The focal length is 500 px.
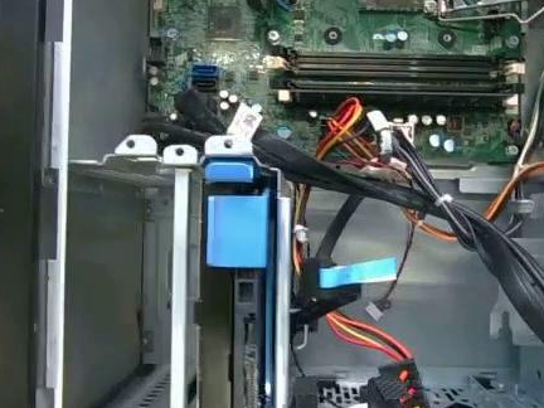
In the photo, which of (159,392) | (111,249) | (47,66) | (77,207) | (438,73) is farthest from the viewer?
(438,73)

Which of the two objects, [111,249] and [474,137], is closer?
[111,249]

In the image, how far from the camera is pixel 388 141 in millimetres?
264

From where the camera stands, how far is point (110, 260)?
28.5cm

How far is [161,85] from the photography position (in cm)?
33.2

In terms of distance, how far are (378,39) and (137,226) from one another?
199 mm

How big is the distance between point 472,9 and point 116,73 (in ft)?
0.74

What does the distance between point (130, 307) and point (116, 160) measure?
0.14 metres

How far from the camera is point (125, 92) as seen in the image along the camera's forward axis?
292 millimetres

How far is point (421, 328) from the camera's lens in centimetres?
33.5

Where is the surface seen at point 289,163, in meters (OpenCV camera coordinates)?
(0.009, -0.021, 0.256)

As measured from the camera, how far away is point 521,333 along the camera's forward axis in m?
0.27

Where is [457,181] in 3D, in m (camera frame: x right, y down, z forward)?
(0.125, -0.015, 0.329)

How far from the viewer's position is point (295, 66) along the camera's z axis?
0.32m

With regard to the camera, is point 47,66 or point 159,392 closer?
point 47,66

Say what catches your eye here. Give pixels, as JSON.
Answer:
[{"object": "plug", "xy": [409, 375]}]

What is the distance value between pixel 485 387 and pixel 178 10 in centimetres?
31.9

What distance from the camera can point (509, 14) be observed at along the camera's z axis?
0.30 metres
